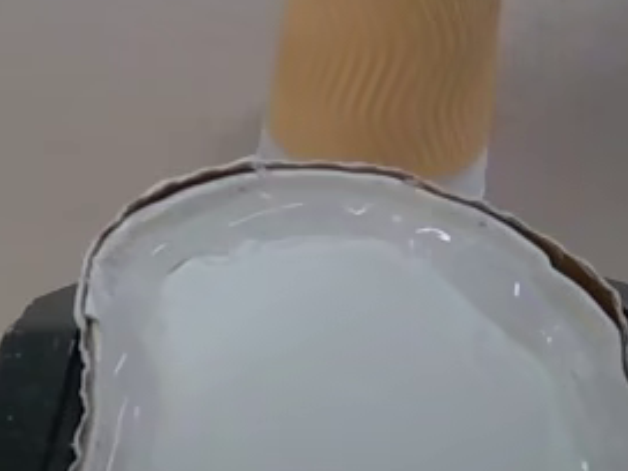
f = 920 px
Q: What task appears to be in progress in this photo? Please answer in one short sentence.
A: The gripper appears to be handling or approaching a glossy white container-like object near a ridged tan item.
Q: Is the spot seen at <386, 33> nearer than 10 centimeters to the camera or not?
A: Nope.
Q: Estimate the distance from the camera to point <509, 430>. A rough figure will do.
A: The camera sees point <509, 430> at a depth of 7 centimeters.
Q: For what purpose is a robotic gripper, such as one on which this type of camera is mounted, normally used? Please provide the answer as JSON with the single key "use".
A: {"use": "grasping and moving objects"}
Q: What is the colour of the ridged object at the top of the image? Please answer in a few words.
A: Tan or light orange-brown.
